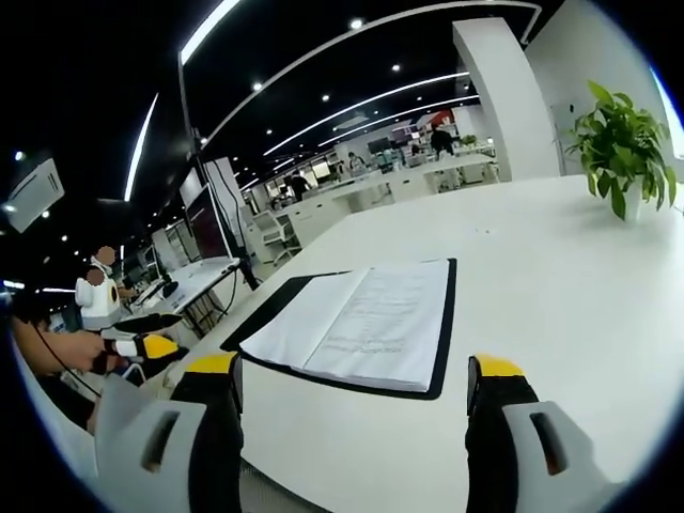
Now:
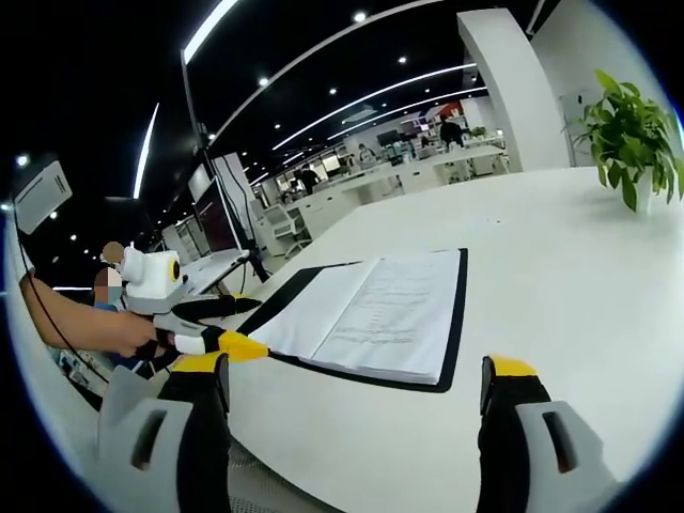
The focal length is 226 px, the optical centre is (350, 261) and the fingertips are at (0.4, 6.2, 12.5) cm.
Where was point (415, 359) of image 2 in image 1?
[406, 367]
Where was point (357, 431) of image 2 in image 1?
[350, 437]
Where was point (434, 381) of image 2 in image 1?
[424, 388]
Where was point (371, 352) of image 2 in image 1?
[362, 361]
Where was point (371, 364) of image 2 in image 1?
[362, 373]
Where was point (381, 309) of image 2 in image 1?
[371, 319]
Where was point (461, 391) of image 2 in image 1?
[450, 398]
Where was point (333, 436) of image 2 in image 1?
[327, 443]
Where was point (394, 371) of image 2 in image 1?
[385, 379]
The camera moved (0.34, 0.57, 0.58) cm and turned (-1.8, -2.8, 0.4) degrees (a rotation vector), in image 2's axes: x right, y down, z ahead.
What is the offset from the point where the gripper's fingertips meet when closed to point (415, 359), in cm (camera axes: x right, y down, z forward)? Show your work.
Same point in image 1: (406, 367)
Lens distortion: small
Corrected for the turn = (406, 367) rotated by (1.8, 2.8, -0.4) degrees = (418, 359)
Parallax in x = 418 - 415 = 3 px, too small to triangulate
Depth: about 23.5 cm
Right of the camera: about 7.5 cm
Down from the camera: about 11.2 cm
From the fingertips = (right, down, depth) - fingertips = (7.5, 11.2, 23.5) - (0.4, 6.2, 12.5) = (7.1, 5.0, 11.0) cm
If I closed now, would that point be between the fingertips? no
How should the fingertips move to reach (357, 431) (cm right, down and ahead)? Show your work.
Same point in image 1: (350, 437)
Lens distortion: too large to triangulate
Depth: about 18.9 cm
Right of the camera: about 0.7 cm
Down from the camera: about 17.9 cm
From the fingertips = (right, down, depth) - fingertips = (0.7, 17.9, 18.9) - (0.4, 6.2, 12.5) = (0.3, 11.7, 6.4) cm
If I closed now, would that point be between the fingertips? no
